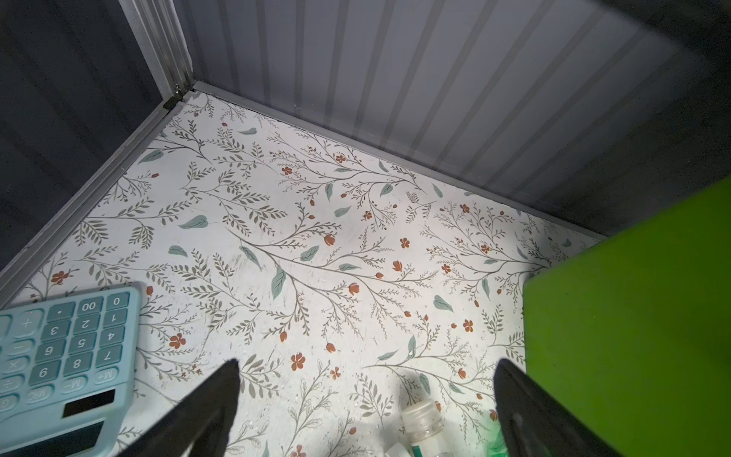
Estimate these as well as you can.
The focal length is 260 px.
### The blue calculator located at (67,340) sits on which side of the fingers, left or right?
left

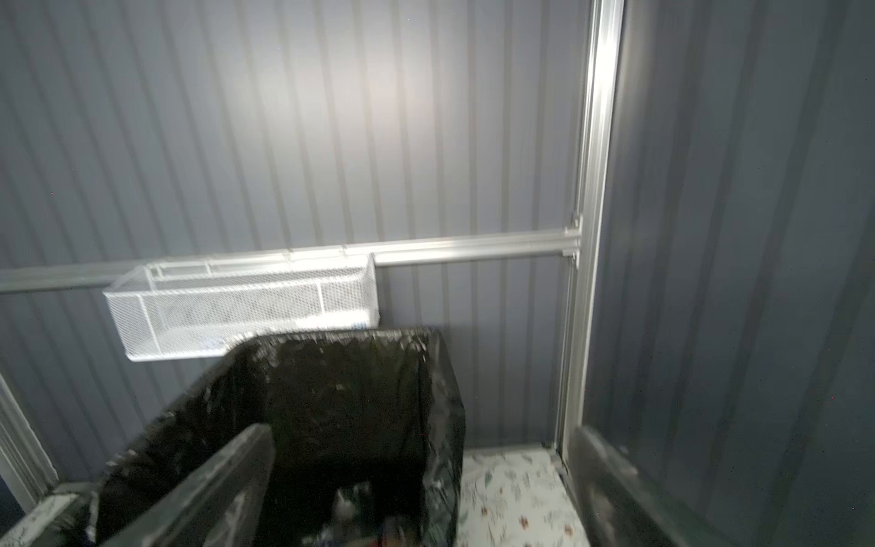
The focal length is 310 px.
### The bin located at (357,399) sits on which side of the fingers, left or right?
left

